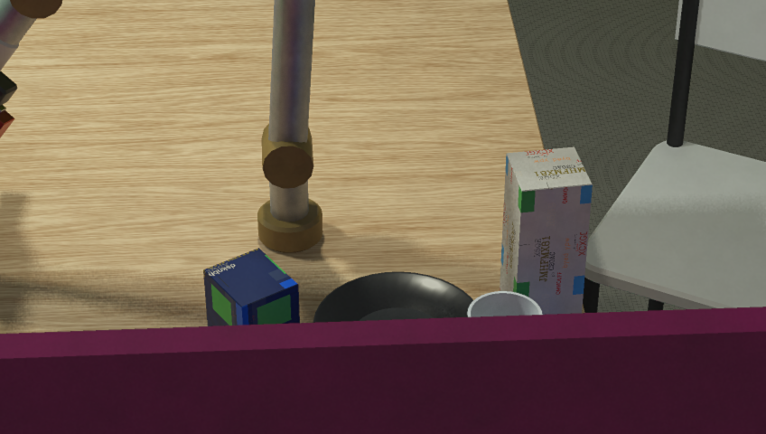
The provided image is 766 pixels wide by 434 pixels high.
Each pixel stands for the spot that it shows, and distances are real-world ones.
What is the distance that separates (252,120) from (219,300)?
50.2cm

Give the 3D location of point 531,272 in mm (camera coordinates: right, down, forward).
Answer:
(153, 57, 1741)

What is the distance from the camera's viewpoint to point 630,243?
2666 mm

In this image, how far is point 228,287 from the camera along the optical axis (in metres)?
1.677

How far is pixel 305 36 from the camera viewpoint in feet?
5.835

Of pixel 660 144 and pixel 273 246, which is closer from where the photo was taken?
pixel 273 246

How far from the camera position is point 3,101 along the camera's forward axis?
5.917ft

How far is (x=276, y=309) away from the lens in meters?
1.681

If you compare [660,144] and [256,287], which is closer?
[256,287]

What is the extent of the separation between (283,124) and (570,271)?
35.1 cm

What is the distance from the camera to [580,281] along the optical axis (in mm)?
1759

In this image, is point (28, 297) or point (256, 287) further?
point (28, 297)

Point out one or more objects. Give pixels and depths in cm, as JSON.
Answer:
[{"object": "box", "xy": [546, 228], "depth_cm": 171.2}]

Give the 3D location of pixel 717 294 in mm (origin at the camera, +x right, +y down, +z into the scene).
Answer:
(506, 117, 2559)

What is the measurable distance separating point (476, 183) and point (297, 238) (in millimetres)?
255

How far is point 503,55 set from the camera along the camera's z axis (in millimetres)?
2287

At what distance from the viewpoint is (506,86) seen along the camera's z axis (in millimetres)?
2221
